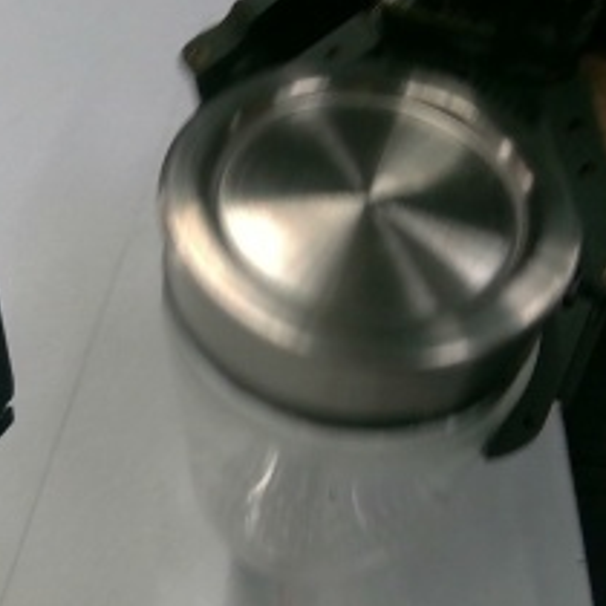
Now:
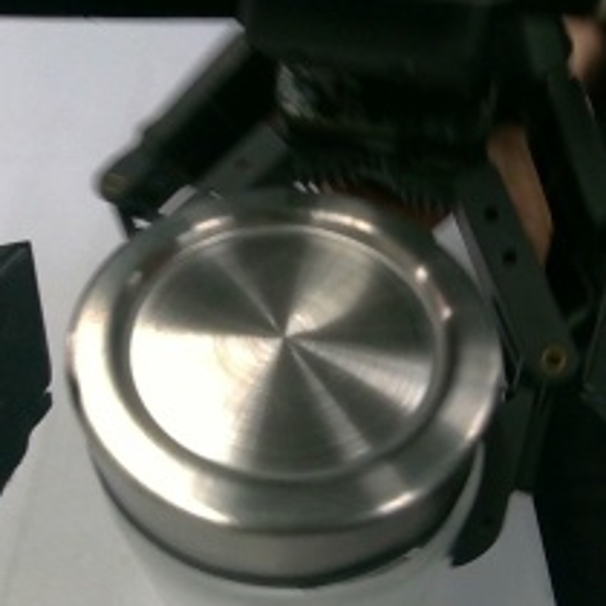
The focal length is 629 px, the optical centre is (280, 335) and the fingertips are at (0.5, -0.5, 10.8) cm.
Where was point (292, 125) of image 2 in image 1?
[387, 13]
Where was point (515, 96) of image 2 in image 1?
out of view
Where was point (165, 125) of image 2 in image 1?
out of view
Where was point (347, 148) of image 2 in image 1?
[439, 46]
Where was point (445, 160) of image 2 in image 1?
[538, 67]
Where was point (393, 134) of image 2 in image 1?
[491, 31]
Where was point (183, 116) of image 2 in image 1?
out of view
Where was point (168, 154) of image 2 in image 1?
[255, 33]
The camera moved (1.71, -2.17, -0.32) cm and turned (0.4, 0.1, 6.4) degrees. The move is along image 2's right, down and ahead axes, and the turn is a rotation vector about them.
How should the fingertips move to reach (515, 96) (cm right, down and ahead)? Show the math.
Match in image 1: out of view, so can't triangulate
Depth by eye ~ 14.0 cm
Right of the camera = (x - centre x) * depth / focal length = (515 - 280) * 14.0 / 629 = 5.2 cm
Down from the camera = (y - centre y) * depth / focal length = (96 - 335) * 14.0 / 629 = -5.3 cm
From the fingertips = (right, down, depth) - fingertips = (5.2, -5.3, 14.0) - (0.5, -0.5, 10.8) = (4.7, -4.8, 3.2) cm
Between the fingers? no
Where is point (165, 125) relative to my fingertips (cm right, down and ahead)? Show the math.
Match in image 1: out of view, so can't triangulate
Depth by eye ~ 14.6 cm
Right of the camera = (x - centre x) * depth / focal length = (165 - 280) * 14.6 / 629 = -2.7 cm
Down from the camera = (y - centre y) * depth / focal length = (125 - 335) * 14.6 / 629 = -4.9 cm
From the fingertips = (right, down, depth) - fingertips = (-2.7, -4.9, 14.6) - (0.5, -0.5, 10.8) = (-3.2, -4.4, 3.8) cm
Between the fingers? no
